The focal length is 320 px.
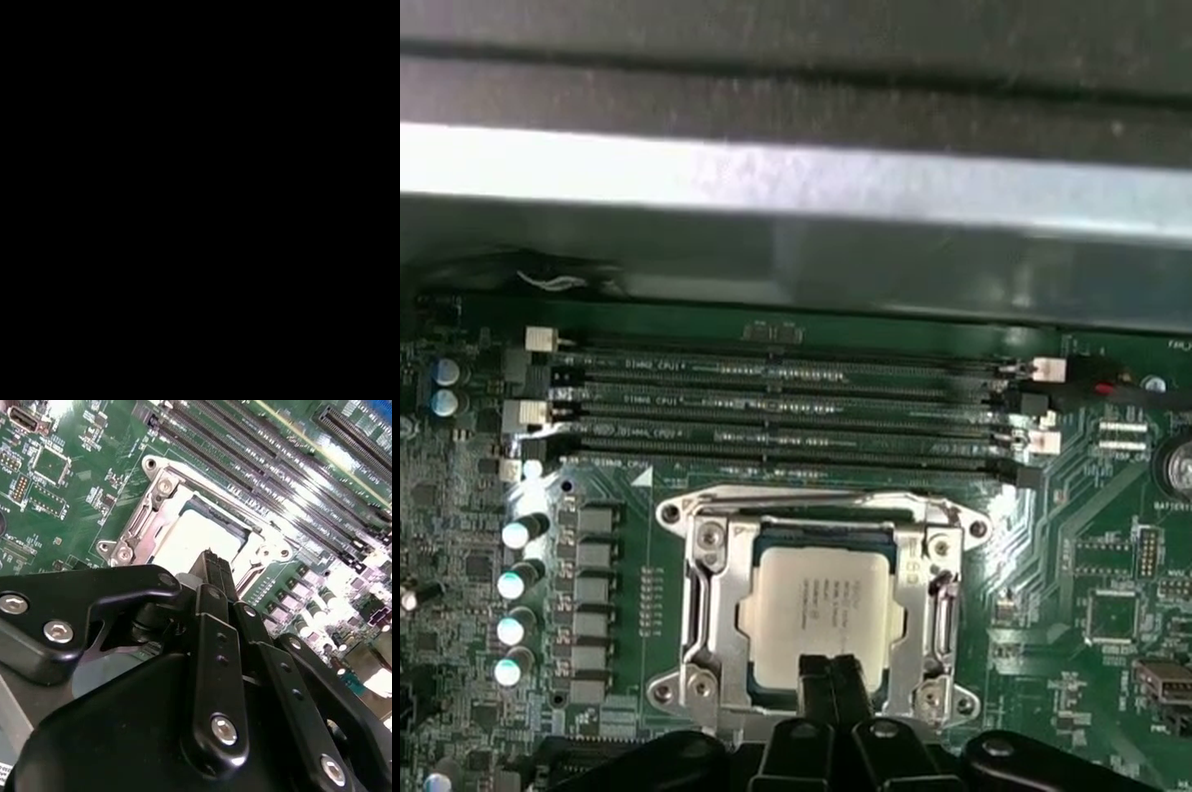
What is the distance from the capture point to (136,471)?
17.3cm

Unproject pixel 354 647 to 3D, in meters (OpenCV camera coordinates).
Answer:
(0.113, 0.037, 0.235)

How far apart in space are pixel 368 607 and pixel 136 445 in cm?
17.4

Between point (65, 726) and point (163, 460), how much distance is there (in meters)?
0.148

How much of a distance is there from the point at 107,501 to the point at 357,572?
148mm

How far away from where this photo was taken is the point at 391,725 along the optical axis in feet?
0.700

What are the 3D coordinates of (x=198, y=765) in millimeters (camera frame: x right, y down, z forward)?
(0, 32, 61)

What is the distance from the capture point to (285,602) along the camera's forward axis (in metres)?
0.208

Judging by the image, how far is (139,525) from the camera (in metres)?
0.181

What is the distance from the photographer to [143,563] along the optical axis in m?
0.190

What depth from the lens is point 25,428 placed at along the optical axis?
0.489 feet

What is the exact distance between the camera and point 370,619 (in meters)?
0.209

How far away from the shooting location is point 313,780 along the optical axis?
6.2 cm

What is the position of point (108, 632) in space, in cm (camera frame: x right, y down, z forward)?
(-2.8, 1.2, 10.4)

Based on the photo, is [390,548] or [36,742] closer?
[36,742]

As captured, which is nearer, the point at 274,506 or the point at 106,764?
the point at 106,764

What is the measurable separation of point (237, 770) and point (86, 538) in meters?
0.162

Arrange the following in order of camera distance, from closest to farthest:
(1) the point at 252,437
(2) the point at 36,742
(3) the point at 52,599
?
(2) the point at 36,742 → (3) the point at 52,599 → (1) the point at 252,437

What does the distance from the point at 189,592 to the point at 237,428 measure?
96mm

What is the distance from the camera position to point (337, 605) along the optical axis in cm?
20.9

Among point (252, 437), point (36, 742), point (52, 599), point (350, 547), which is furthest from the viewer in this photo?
point (350, 547)

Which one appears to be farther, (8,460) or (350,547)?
(350,547)

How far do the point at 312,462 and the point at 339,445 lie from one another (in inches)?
0.62
